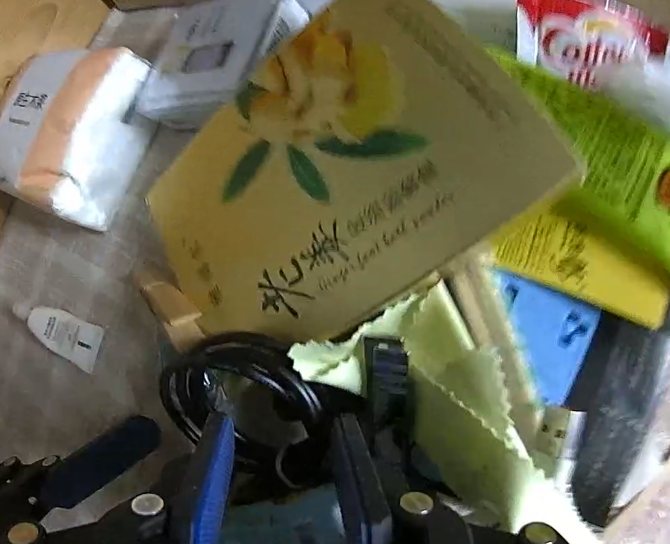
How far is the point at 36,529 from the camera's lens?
0.054 meters

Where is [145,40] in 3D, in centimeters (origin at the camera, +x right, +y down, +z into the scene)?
(-11.0, -14.6, 21.3)

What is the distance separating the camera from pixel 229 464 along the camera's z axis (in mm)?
102

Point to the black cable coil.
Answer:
[239, 386]

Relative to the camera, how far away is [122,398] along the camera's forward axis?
17.1 cm

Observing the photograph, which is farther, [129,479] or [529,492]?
[129,479]

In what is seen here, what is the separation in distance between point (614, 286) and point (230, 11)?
0.608ft

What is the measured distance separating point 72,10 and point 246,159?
0.657 ft

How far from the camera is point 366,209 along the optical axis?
0.113m

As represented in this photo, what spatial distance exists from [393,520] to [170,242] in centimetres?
11.8

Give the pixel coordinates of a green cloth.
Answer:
(458, 392)

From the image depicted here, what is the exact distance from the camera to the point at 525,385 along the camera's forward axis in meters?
0.101

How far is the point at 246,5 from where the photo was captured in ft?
0.529

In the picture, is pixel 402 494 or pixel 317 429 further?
pixel 317 429

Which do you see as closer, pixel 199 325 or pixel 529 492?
pixel 529 492

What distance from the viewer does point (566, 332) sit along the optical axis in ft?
0.372

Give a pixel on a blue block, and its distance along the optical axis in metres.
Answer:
(546, 331), 0.114 metres

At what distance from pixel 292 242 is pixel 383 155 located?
3.6 centimetres

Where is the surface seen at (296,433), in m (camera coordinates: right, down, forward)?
(-0.012, 0.052, 0.129)

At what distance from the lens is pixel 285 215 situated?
4.88 inches
